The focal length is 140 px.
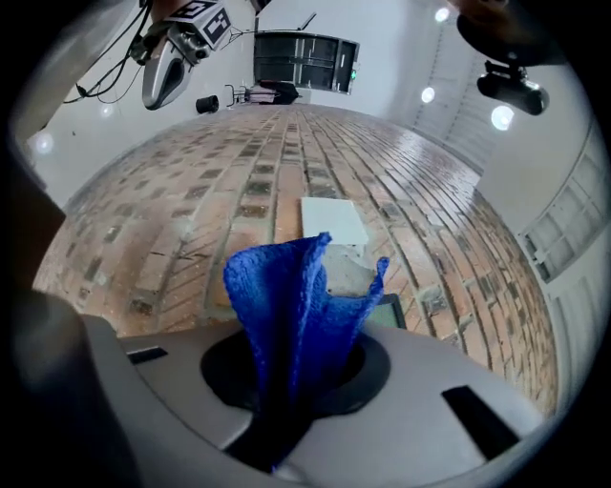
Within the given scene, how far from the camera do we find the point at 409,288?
6.12 inches

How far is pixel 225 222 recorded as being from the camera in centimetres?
19.2

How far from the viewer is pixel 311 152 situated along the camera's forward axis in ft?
1.274

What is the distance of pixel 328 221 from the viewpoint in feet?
0.656

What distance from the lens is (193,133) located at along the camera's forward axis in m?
0.556

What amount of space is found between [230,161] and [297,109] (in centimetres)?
178.5

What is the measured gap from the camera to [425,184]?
370 mm

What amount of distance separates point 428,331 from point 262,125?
946mm

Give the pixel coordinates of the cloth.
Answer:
(297, 305)

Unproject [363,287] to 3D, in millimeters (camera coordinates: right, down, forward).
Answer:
(66, 54, 153)

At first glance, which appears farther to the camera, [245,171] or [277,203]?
[245,171]

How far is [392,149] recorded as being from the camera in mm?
588

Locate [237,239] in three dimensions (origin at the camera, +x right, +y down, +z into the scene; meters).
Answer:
(-0.088, -0.001, 0.176)

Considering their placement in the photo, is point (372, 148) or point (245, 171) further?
point (372, 148)

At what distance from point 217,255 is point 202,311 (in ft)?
0.216

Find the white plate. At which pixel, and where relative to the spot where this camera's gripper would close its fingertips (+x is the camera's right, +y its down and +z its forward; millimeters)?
(334, 220), offset (49, -81, 95)

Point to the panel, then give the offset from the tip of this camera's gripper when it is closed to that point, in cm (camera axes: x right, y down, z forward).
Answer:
[389, 311], offset (9.2, 1.9, 1.8)

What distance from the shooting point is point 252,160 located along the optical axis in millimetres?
326

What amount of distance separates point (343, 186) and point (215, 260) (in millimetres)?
264
